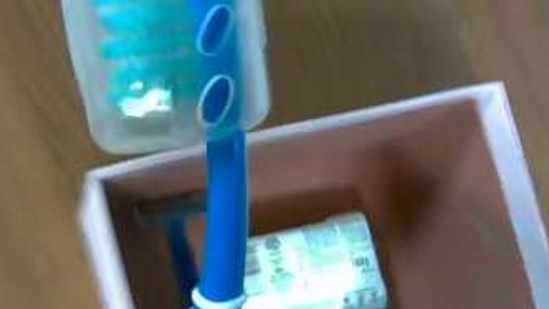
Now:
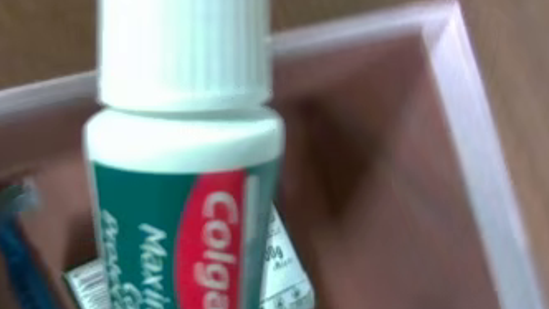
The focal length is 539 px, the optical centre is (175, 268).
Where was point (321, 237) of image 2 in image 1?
[396, 245]
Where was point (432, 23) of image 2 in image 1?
[483, 94]
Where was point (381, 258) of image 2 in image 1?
[443, 260]
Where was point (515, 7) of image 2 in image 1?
out of view
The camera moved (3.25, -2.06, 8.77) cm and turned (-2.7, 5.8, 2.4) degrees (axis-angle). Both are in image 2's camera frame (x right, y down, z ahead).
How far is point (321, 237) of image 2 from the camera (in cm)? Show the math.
In image 1: (396, 245)
Lens distortion: small
Without the rotation = (396, 245) rotated by (2.7, -5.8, -2.4) degrees = (334, 213)
Disparity in y = 213 − 237 = -24 px
Pixels from centre = 213 − 268 = -55 px
Depth = (focal length × move down − pixels from centre × move ahead) ÷ disparity = (539 × (-2.06) − (-55) × 8.77) ÷ (-24) = (-1110.34 − (-482.35)) ÷ (-24) = -627.99 ÷ (-24) = 26.2 cm
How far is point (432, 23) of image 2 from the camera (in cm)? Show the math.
In image 1: (483, 94)
Lens distortion: small
Without the rotation = (483, 94) rotated by (2.7, -5.8, -2.4) degrees = (411, 64)
Disparity in y = 64 − 23 = 41 px
Pixels from centre = 64 − 268 = -204 px
Depth = (focal length × move down − pixels from centre × move ahead) ÷ disparity = (539 × (-2.06) − (-204) × 8.77) ÷ 41 = (-1110.34 − (-1789.08)) ÷ 41 = 678.74 ÷ 41 = 16.6 cm
